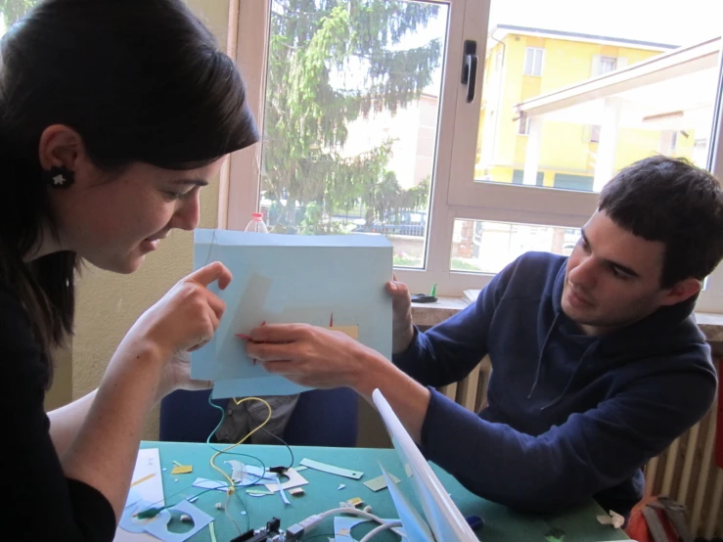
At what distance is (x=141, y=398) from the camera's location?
0.65 meters

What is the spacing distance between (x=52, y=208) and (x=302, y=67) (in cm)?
121

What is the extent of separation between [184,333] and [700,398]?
885 millimetres

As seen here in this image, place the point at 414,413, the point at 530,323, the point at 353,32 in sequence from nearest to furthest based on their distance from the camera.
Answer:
the point at 414,413
the point at 530,323
the point at 353,32

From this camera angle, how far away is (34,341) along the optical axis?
0.59 metres

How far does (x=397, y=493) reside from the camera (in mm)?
703

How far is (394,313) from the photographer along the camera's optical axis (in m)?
1.12

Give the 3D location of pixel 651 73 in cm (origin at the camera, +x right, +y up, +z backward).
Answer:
(99, 67, -185)

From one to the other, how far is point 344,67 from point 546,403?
46.7 inches

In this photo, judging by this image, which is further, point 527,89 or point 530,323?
point 527,89

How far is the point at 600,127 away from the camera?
1.89 m

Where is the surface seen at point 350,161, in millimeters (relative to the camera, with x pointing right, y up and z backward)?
(-35, 358, -1782)

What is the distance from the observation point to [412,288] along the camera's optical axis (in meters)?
1.90

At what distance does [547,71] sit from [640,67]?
0.33 meters

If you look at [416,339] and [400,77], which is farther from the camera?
[400,77]

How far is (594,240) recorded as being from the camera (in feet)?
3.49

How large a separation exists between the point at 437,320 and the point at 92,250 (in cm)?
115

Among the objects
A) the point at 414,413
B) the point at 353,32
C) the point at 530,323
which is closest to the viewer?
the point at 414,413

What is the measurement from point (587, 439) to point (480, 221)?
1098mm

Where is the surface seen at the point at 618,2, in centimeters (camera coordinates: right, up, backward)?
(86, 90, -182)

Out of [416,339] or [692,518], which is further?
[692,518]

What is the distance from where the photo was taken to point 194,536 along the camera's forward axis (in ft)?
2.55

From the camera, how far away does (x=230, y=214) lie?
1758 mm
